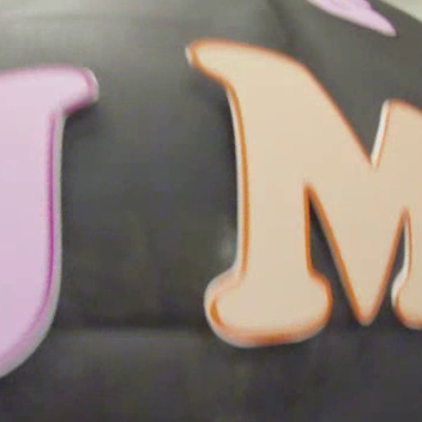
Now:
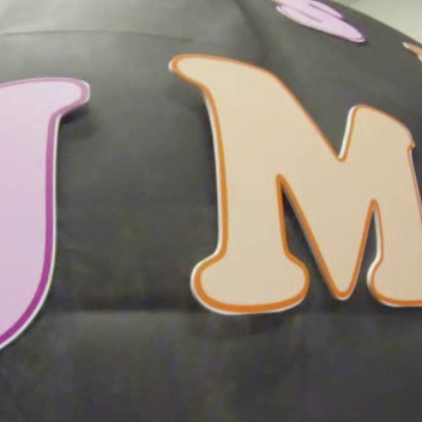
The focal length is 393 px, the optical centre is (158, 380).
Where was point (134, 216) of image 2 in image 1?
[146, 226]
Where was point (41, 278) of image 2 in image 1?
[45, 294]
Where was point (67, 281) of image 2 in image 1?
[74, 298]
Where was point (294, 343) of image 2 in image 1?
[311, 362]
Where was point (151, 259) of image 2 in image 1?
[165, 275]
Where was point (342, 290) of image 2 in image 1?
[365, 309]
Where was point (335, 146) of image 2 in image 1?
[367, 147]
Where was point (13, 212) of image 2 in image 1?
[13, 221]
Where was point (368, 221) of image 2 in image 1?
[398, 232]
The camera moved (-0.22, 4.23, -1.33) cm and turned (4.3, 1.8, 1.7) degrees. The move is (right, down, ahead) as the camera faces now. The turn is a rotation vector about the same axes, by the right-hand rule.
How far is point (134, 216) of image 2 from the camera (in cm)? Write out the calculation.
Same point in image 1: (146, 226)
Lens distortion: too large to triangulate
Estimated depth ≈ 28.7 cm
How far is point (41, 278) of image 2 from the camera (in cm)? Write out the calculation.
Same point in image 1: (45, 294)
Lens distortion: too large to triangulate
Estimated depth ≈ 28.5 cm
